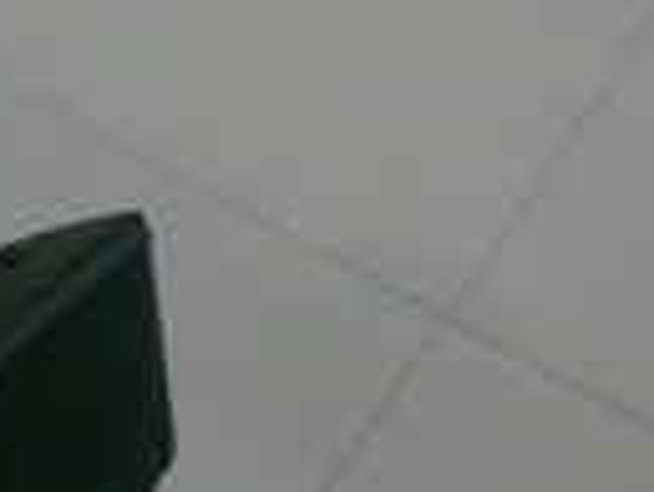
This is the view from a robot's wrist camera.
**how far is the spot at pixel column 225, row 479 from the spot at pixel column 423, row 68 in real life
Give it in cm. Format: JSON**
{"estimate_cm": 8}

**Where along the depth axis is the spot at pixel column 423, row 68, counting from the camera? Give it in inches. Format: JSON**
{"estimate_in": 8}

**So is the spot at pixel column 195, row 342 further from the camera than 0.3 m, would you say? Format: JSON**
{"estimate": false}

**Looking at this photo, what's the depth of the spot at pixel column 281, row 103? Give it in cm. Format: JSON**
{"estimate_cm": 22}

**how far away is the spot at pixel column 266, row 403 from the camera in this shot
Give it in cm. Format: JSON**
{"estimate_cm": 19}

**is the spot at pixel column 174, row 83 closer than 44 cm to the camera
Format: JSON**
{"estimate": true}

